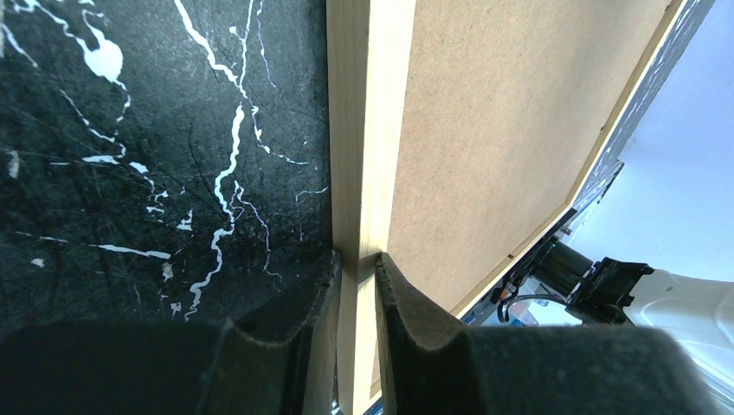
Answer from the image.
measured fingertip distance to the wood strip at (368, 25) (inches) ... 3.5
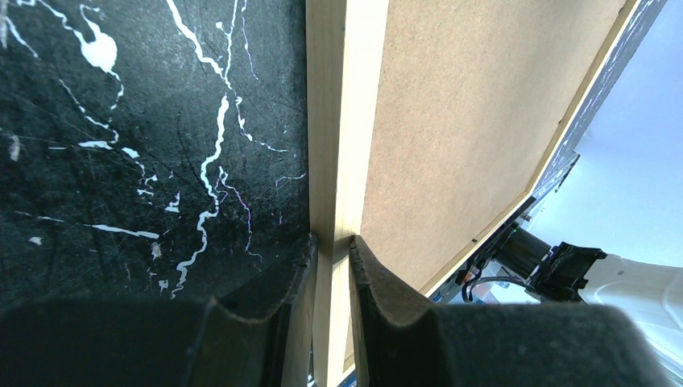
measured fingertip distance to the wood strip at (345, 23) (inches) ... 3.5
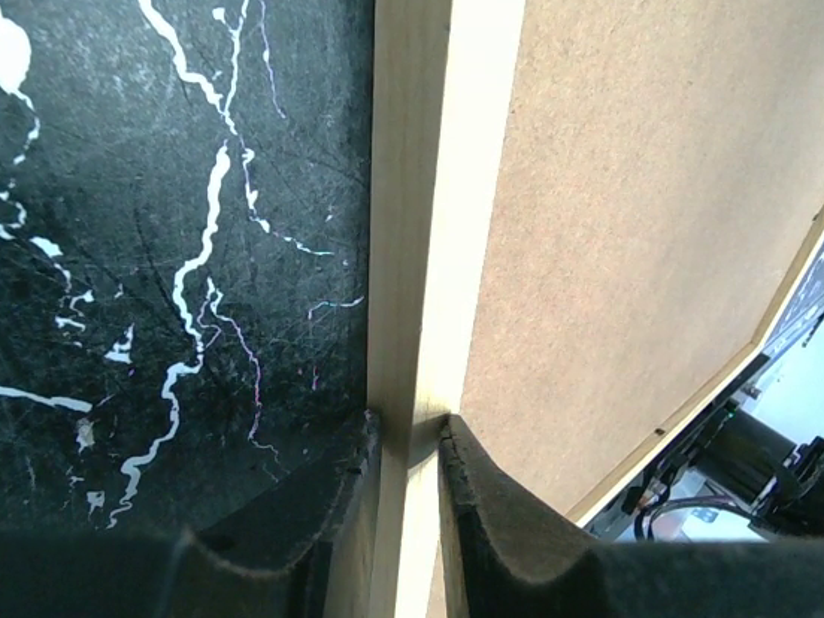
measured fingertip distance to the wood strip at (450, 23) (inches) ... 3.5
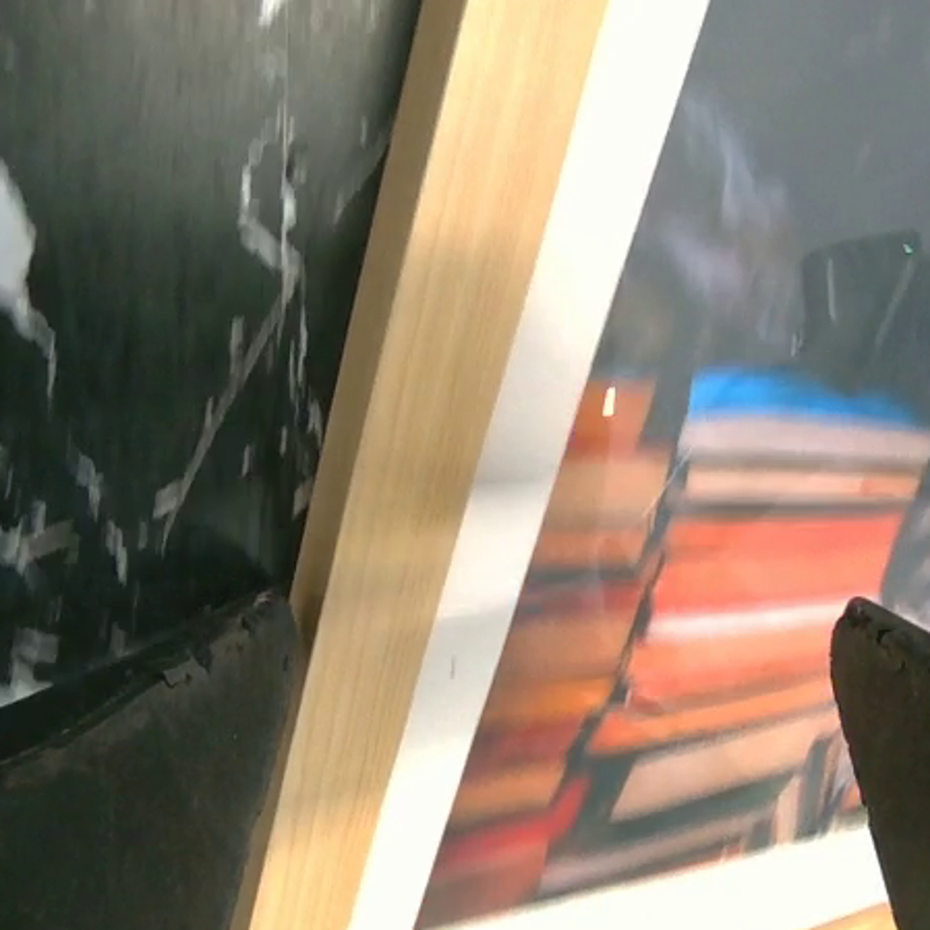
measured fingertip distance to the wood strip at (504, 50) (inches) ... 3.4
